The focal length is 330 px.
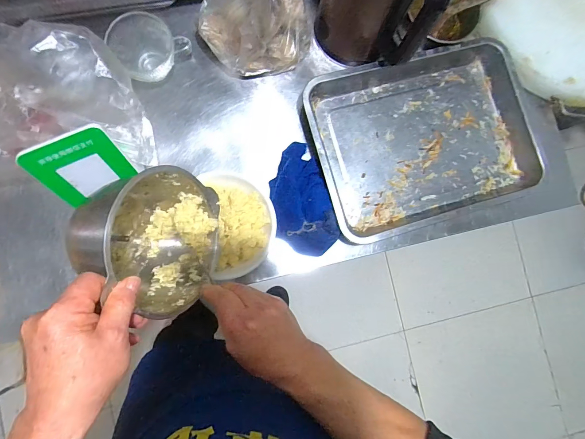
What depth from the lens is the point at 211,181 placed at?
54.6 cm

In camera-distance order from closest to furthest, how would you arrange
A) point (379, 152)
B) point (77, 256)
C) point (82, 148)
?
point (77, 256), point (82, 148), point (379, 152)

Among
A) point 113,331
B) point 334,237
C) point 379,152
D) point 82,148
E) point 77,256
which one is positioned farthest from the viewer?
point 379,152

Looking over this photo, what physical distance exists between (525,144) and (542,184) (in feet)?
0.257

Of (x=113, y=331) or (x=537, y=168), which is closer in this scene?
(x=113, y=331)

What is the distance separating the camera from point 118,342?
0.283m

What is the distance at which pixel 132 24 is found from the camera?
1.748ft

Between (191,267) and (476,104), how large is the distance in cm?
60.3

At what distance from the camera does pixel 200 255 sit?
465mm

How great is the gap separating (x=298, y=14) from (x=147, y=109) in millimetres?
306

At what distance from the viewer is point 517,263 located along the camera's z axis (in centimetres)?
153.3

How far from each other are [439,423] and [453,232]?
195.6 cm

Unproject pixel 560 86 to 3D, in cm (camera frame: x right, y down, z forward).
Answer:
(52.6, -26.1, 64.0)

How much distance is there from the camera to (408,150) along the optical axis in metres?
0.609

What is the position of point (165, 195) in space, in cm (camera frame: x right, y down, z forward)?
(-17.8, -3.4, 45.9)

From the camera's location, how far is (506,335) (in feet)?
5.257

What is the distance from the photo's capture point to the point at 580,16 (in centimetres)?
62.1

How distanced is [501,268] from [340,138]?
4.588 ft

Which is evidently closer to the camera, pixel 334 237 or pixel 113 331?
pixel 113 331

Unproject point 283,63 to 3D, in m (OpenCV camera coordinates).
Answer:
(-0.015, -0.274, 0.573)

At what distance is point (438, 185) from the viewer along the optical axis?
1.993 ft

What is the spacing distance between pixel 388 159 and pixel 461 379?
1.795 m

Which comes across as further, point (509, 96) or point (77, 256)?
point (509, 96)
